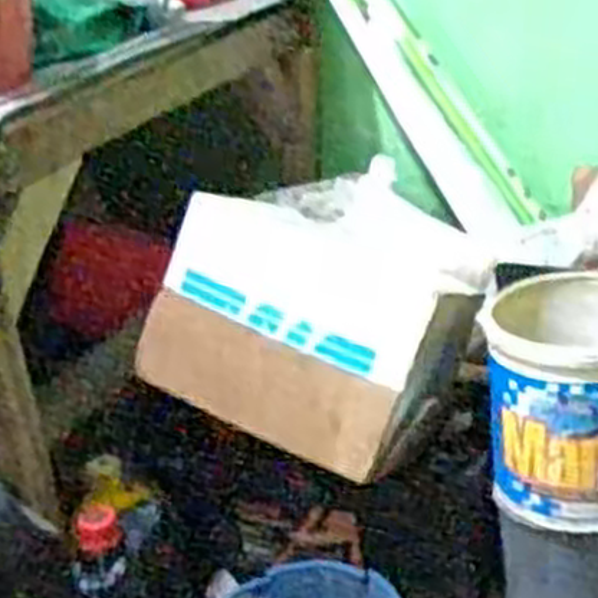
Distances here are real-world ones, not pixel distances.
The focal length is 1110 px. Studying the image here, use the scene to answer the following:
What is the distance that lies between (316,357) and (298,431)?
71 millimetres

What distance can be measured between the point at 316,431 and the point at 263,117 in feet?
1.704

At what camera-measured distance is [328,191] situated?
1.475 metres

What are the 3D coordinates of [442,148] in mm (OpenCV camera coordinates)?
(179, -187, 1380)

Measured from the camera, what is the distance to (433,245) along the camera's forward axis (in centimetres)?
138.9

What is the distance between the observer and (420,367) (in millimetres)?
1013

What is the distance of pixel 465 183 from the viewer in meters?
1.385

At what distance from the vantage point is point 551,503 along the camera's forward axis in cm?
101.3

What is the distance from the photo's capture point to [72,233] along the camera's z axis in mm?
1104

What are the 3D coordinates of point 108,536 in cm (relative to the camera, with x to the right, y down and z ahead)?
(-17.9, 22.6, 106.4)

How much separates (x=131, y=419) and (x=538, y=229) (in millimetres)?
538

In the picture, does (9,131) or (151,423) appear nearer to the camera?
(9,131)

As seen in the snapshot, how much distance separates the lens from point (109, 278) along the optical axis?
1.157m

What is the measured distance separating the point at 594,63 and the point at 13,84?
0.759m

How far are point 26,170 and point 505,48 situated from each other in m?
0.714

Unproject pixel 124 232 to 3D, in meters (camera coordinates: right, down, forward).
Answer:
(-0.181, -0.069, 1.176)

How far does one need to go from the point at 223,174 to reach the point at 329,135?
0.236 metres

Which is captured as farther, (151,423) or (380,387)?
(151,423)

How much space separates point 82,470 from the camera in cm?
111.2

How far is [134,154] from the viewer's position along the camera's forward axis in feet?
3.835
